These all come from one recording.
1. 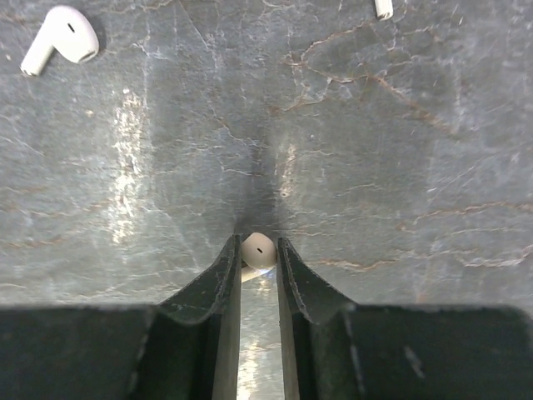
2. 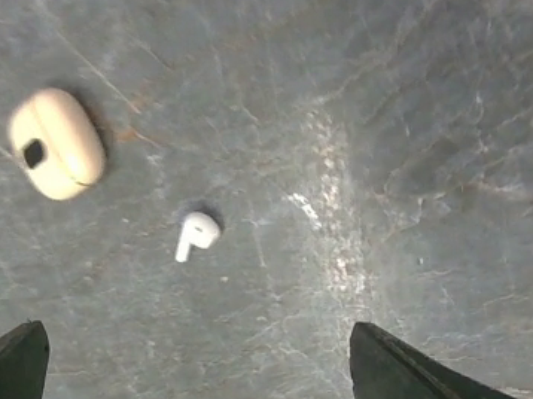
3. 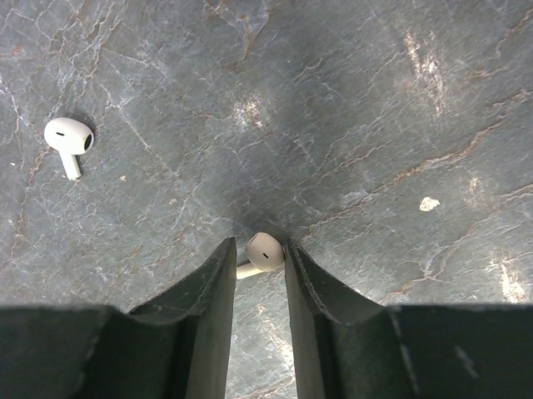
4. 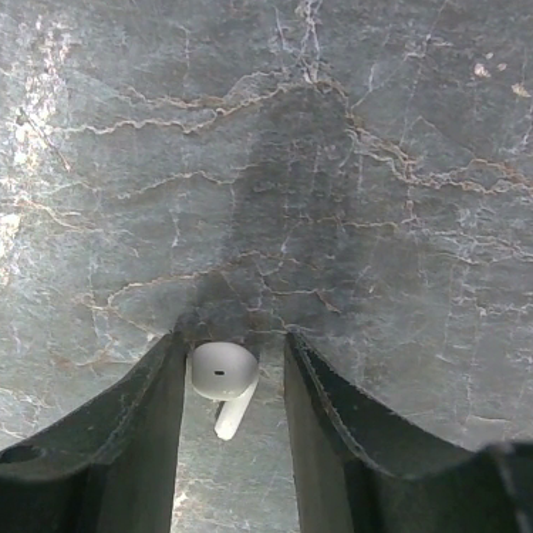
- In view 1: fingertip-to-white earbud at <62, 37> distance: 110 mm
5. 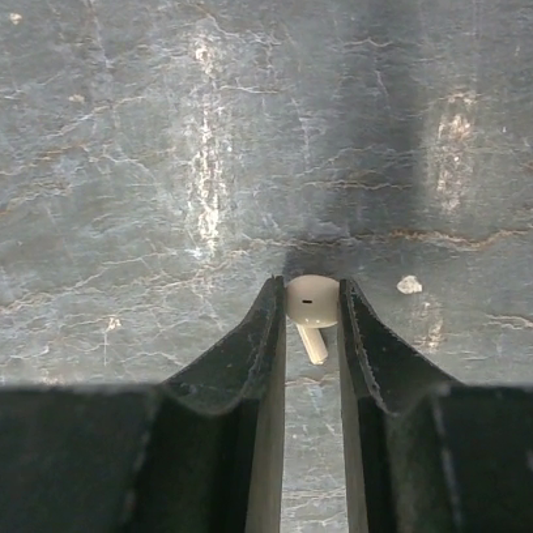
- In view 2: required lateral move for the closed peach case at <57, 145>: left
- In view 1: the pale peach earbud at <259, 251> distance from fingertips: 3 mm
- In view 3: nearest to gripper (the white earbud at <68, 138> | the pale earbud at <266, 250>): the pale earbud
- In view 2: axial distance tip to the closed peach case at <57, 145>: 145 mm
